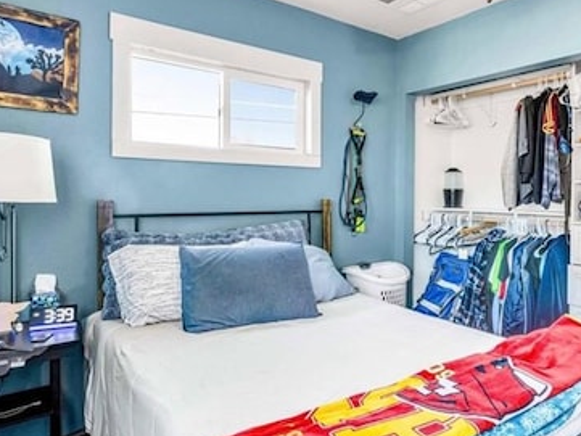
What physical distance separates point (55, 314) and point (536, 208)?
3116mm

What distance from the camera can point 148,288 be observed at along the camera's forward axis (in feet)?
7.54

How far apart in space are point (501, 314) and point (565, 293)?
44cm

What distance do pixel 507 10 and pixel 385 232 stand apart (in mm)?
1944

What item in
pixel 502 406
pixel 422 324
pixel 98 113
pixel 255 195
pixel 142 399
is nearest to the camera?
pixel 502 406

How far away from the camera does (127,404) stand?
1.72 metres

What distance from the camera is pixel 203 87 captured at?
9.90ft

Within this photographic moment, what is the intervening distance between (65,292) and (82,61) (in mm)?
1225

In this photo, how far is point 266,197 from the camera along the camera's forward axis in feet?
10.4

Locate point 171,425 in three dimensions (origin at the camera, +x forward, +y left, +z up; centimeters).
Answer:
(136, 32, -58)

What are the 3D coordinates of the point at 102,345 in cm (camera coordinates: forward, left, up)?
(220, 83, -57)

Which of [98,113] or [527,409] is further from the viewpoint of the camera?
[98,113]

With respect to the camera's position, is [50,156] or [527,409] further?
[50,156]

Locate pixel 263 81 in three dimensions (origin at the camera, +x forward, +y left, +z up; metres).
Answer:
(3.18, 0.17, 0.97)

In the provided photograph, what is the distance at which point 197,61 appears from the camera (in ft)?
9.64

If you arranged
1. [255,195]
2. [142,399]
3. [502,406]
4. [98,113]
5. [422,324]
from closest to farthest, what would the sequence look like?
1. [502,406]
2. [142,399]
3. [422,324]
4. [98,113]
5. [255,195]

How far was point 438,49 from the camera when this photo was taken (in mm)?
3386

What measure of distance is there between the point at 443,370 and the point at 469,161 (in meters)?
2.75

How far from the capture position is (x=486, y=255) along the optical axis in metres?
3.07

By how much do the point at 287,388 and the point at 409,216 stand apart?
2.56 metres

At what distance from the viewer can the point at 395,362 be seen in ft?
5.55

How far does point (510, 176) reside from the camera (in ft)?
10.3

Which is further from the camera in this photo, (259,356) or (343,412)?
(259,356)
